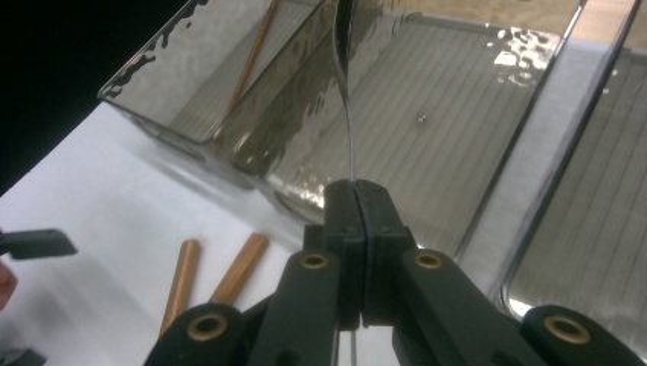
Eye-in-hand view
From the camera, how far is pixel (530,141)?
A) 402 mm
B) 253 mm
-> B)
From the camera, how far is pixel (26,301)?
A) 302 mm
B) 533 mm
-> A)
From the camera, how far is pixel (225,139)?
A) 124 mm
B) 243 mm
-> B)
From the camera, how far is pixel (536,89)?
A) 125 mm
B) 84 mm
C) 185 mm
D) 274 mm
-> D)
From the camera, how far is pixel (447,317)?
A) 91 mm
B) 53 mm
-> B)
